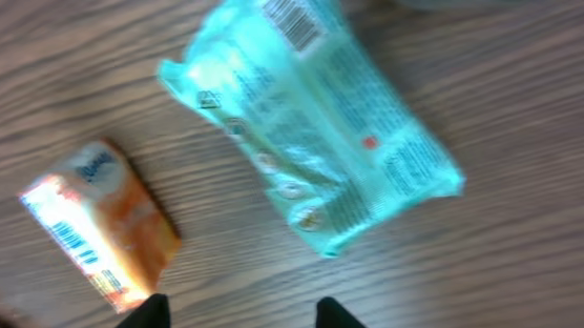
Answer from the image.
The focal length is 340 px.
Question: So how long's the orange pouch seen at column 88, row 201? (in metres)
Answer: 0.071 m

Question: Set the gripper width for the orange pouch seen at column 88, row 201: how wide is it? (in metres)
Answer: 0.050 m

